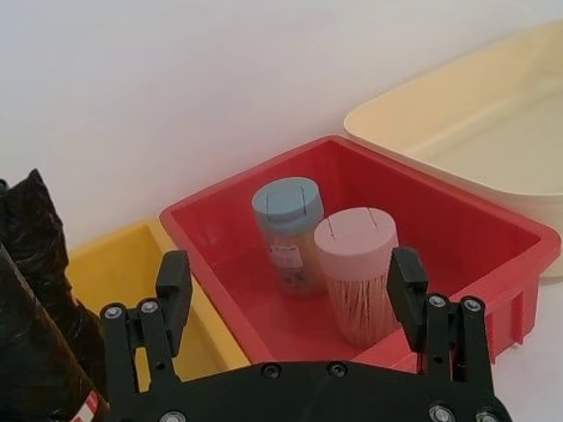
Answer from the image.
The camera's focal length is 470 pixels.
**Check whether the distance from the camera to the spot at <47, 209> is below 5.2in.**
no

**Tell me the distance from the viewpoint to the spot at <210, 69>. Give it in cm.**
42.2

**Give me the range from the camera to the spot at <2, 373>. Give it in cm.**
19.2

